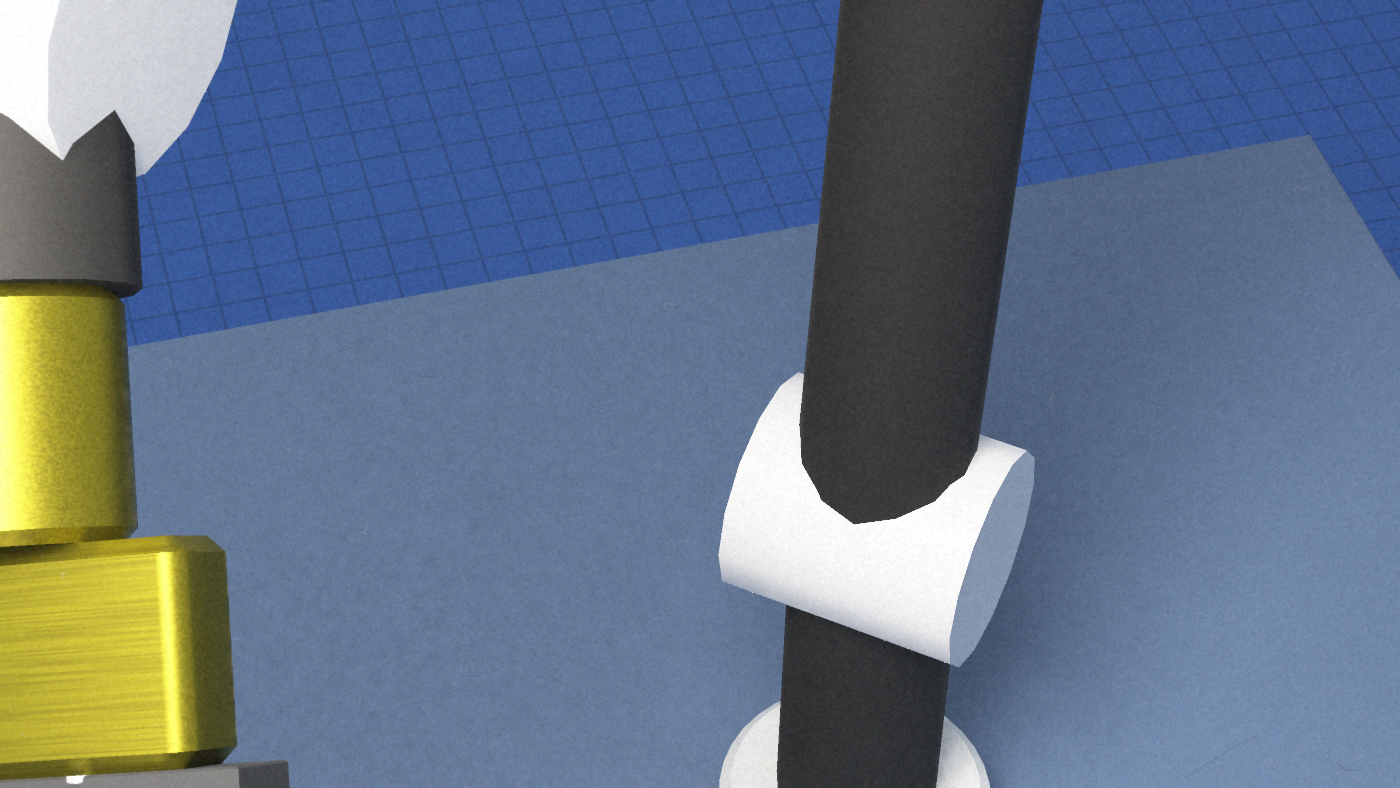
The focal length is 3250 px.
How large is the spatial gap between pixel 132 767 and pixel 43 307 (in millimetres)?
92

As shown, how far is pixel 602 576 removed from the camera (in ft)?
4.184

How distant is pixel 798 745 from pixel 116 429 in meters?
0.504

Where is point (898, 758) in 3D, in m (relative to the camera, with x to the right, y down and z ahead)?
(0.068, 0.125, 1.109)

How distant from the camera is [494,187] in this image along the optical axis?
8.522 feet

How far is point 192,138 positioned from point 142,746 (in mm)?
2041

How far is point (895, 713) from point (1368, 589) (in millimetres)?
273

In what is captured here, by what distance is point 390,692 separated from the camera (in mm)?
1233

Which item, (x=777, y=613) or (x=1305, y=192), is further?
(x=1305, y=192)

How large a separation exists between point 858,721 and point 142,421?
0.381 m

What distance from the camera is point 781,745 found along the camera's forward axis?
113.4 cm

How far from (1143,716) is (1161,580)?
0.229 ft

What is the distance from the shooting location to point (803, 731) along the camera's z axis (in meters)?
1.110

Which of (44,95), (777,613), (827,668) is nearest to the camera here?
(44,95)

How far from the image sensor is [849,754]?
1.105 meters

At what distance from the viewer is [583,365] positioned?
53.41 inches

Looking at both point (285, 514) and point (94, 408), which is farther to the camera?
point (285, 514)

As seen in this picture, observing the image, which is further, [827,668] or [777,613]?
[777,613]

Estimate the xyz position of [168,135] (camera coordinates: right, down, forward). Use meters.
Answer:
(-0.111, -0.054, 0.680)

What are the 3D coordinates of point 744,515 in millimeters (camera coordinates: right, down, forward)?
(14, 39, 1037)

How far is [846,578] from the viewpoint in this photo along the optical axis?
103.1 cm

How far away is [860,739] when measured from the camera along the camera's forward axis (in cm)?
109.8

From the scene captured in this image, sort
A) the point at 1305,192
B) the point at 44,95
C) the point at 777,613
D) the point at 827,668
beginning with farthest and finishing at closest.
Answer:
the point at 1305,192 → the point at 777,613 → the point at 827,668 → the point at 44,95
